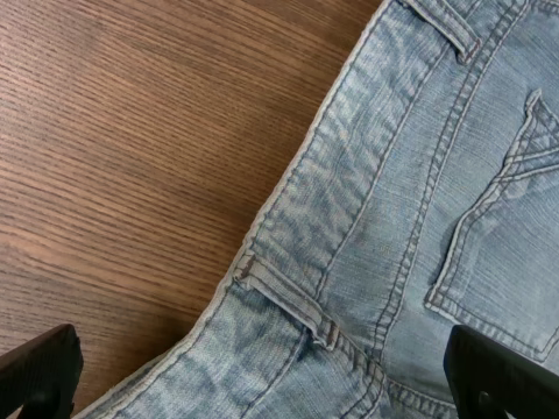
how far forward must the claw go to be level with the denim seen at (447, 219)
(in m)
0.113 meters
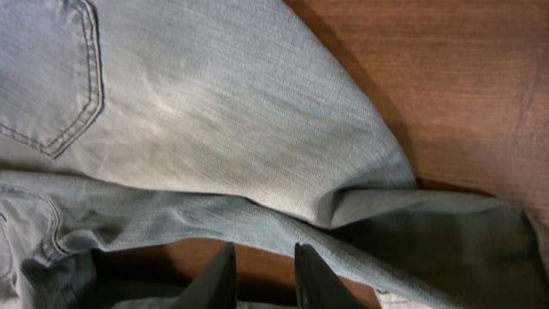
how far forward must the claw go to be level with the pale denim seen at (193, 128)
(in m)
0.098 meters
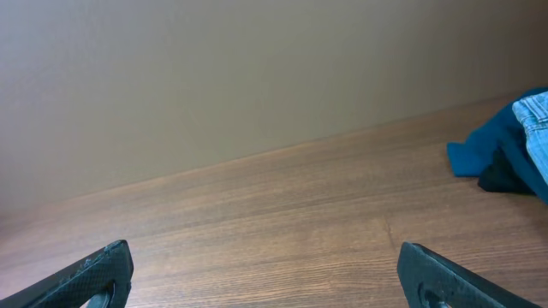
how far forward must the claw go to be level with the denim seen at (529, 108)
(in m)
0.271 meters
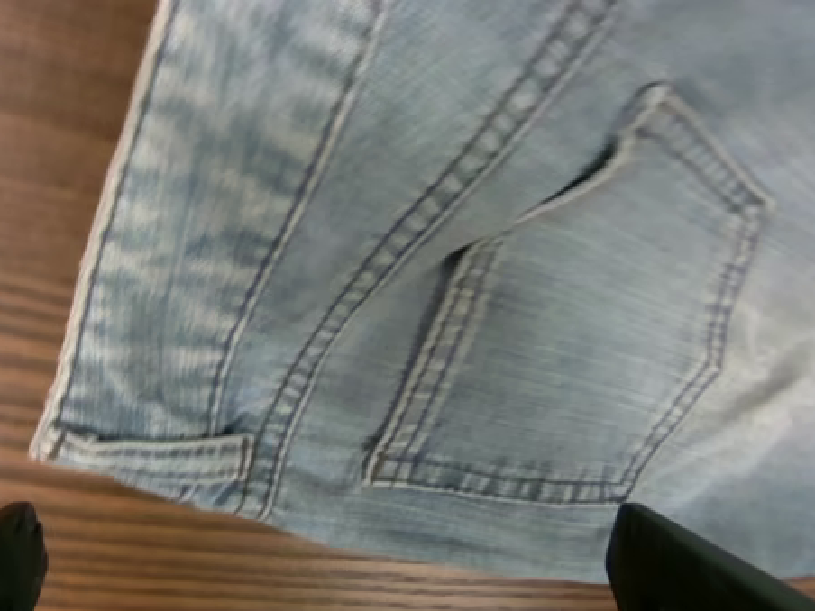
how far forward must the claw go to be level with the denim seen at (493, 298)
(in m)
0.085 meters
